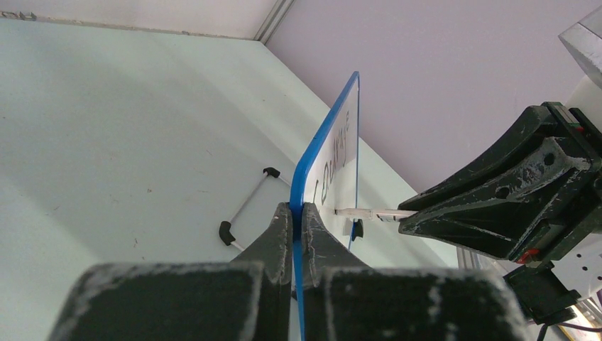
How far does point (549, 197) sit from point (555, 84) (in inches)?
25.56

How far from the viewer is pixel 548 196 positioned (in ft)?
0.59

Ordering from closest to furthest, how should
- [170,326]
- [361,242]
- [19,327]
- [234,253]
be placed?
[170,326]
[19,327]
[234,253]
[361,242]

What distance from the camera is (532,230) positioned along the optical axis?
19.9cm

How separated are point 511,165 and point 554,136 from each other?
0.03 meters

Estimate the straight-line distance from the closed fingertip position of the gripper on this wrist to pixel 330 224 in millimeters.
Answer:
82

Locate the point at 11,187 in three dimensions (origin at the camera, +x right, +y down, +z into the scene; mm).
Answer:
(-215, 12, 222)

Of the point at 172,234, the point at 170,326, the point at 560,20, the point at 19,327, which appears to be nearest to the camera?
the point at 170,326

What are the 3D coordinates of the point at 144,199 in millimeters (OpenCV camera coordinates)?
(-149, 27, 285)

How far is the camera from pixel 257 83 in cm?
61.7

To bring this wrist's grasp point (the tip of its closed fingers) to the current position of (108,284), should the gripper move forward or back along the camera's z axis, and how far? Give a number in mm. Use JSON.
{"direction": "back", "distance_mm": 116}

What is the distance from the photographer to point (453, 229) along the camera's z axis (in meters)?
0.23

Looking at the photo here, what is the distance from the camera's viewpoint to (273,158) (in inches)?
18.47

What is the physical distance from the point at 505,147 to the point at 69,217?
322mm

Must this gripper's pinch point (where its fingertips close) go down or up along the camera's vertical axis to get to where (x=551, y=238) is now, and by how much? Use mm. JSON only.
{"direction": "down", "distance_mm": 25}

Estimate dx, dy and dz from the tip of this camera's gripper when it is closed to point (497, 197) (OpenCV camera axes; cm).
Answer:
(12.6, -0.2, 4.6)

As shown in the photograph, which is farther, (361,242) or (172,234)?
(361,242)

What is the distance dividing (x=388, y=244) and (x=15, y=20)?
572mm

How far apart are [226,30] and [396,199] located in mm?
537

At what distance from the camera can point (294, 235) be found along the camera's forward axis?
0.326 feet

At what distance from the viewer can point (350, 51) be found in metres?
0.78

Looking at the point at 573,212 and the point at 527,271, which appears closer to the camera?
the point at 573,212

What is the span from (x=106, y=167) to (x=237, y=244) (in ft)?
0.47

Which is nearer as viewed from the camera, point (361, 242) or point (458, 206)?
point (458, 206)

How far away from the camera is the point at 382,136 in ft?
2.67

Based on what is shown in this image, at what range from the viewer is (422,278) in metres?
0.03

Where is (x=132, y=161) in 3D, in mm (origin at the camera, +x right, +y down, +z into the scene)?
(-171, -9, 304)
